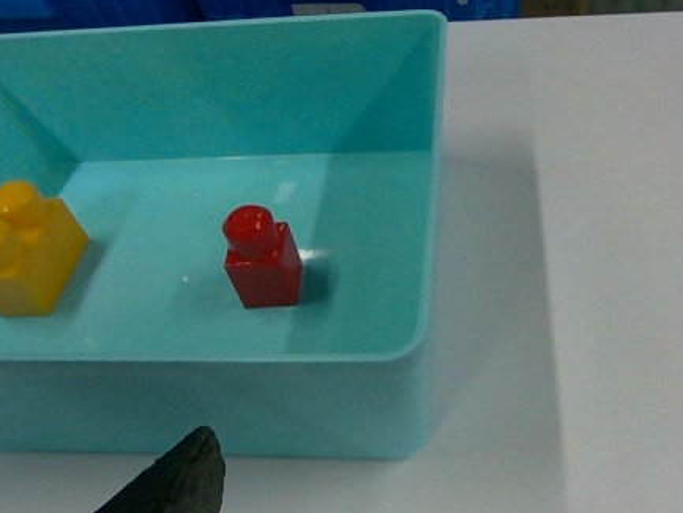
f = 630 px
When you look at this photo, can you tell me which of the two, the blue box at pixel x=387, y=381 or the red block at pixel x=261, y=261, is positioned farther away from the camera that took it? The red block.
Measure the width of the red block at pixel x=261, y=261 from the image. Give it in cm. Roughly 3.8 cm.
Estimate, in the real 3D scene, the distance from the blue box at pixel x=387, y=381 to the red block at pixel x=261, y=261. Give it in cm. Roughly 13.3 cm.
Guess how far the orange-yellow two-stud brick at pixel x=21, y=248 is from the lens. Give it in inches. Roughly 13.6 in.
